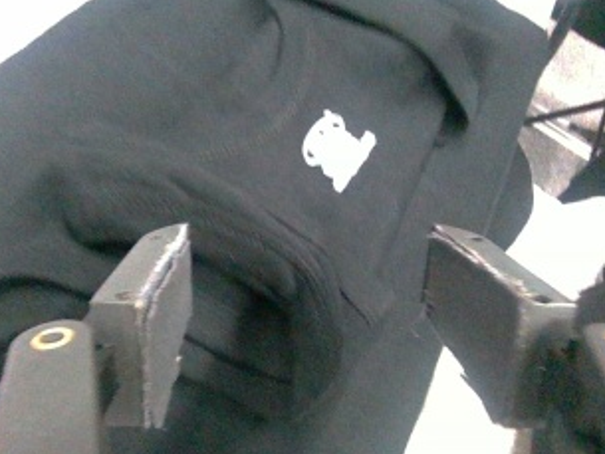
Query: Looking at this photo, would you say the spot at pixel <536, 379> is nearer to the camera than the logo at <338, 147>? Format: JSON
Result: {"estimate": true}
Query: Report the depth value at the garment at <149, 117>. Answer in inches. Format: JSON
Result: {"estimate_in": 7.0}
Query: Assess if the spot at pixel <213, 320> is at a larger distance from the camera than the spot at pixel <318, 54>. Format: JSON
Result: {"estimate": false}
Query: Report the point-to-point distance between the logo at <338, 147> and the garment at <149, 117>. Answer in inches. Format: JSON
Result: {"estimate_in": 3.3}
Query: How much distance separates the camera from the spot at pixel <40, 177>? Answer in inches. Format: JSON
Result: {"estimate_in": 6.0}
